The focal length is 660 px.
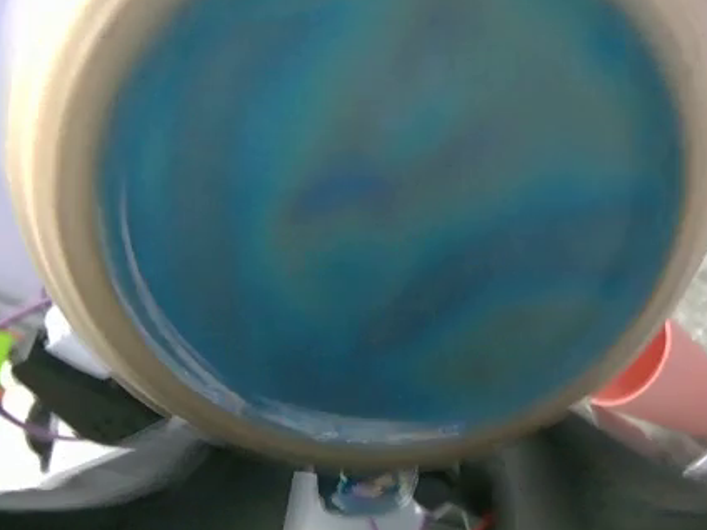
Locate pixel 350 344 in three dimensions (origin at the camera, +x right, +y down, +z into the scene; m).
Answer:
(0.000, 0.011, 0.089)

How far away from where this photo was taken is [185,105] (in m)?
0.073

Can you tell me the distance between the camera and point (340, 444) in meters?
0.091

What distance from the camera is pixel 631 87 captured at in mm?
72

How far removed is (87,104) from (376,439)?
0.182 feet

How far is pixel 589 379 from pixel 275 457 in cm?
4.5

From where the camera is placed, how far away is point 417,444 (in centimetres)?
9.2

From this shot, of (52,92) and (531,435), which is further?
(531,435)

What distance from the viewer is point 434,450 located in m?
0.092

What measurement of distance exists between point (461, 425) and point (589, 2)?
5.8 centimetres

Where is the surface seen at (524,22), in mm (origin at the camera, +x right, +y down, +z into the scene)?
(18, -26, 69)

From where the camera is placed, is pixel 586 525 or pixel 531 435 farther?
pixel 531 435

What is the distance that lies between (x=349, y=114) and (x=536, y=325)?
0.038m

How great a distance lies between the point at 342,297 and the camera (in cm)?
8.6

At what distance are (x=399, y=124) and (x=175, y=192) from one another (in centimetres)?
2.7

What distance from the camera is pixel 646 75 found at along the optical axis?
0.071 meters

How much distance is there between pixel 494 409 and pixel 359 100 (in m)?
0.047

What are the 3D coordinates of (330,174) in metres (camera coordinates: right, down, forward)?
(-0.003, -0.011, 0.079)

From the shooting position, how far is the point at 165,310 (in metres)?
0.083

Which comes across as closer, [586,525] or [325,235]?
[586,525]

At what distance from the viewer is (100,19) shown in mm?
66
